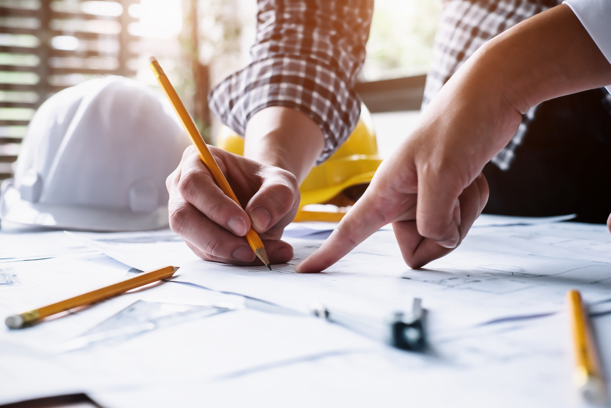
How far off is the yellow hard hat at x=335, y=169 from the yellow pencil at x=204, y=152, in centimetres? Leave out the unit.
38.4
The yellow hard hat at x=335, y=169 — depth, in centimetres? Leave out the unit.
79.1
What's the length of the vector from point x=391, y=177 to point x=60, y=125, in centimetres? Leave out the unit.
41.2
Depth of the yellow pencil at x=204, y=152 from the viewer, in centimetres? Leave out the unit.
42.2
Guess how far point x=584, y=114 is from the lens. Use centimetres. Leave out the unit.
62.7
Measure point x=584, y=114 to point x=455, y=21, straight line. Use centimetres. Leave out the unit.
17.1
How far is point x=60, y=125 from where the picture was taken, in centimetres? Leave out the unit.
63.1
How far does point x=455, y=21 lie from the point of view of this shot, in centimetres? Leave out the unit.
68.3
